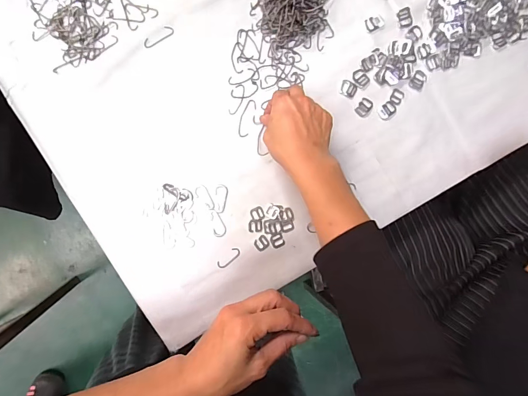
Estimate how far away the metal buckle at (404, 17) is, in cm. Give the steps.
Opposite edges: (402, 8), (407, 27)
Real size ≈ 2.6 cm
Size in pixels = √((407 - 402)² + (27 - 8)²) = 20 px
Focal length ≈ 330 px
Distance from the camera = focal length · real size / size in pixels = 330 · 2.6 / 20 = 42.9 cm
